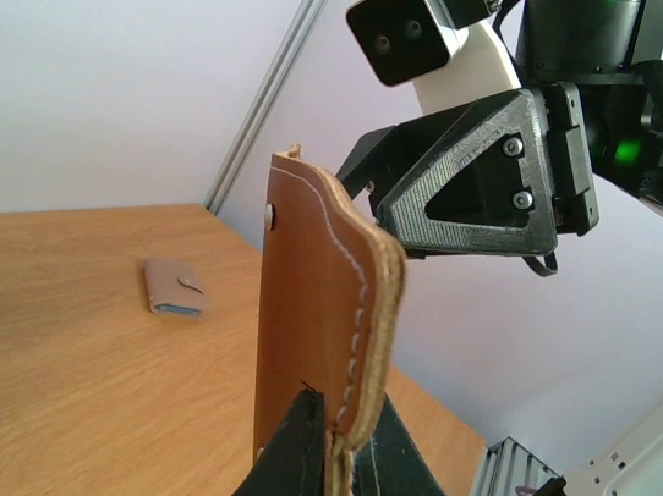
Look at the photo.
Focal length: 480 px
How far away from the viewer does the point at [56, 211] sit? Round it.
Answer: The point at [56, 211] sits 71 centimeters from the camera.
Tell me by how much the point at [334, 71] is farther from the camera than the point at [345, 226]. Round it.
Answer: The point at [334, 71] is more remote from the camera than the point at [345, 226] by 79 centimeters.
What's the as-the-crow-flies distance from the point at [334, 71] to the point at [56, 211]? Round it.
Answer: The Euclidean distance from the point at [334, 71] to the point at [56, 211] measures 52 centimeters.
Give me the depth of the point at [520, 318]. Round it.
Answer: The point at [520, 318] appears at a camera distance of 79 centimeters.
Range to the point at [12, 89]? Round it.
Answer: Along the camera's viewing axis, the point at [12, 89] is 57 centimeters out.
